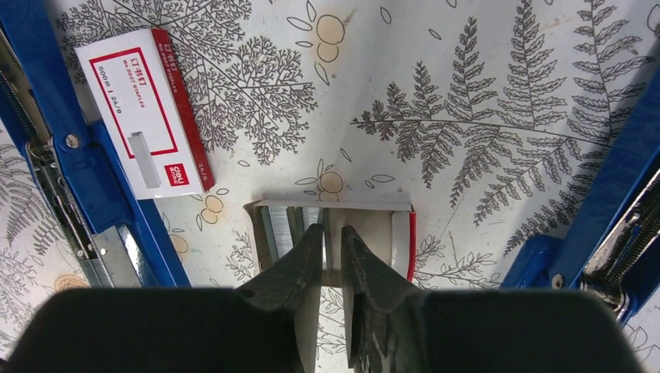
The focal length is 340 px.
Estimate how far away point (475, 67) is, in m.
0.12
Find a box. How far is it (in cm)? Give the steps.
Position in the image: (127, 61)
Opposite edges: (119, 36), (171, 196)
Size in pixels = sqrt((171 - 119)^2 + (196 - 36)^2) = 168 px
Physical size: about 6.8 cm
Distance = focal length * physical size / size in pixels = 340 * 6.8 / 168 = 13.8 cm
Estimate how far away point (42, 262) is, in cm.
21.0
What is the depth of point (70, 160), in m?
0.14
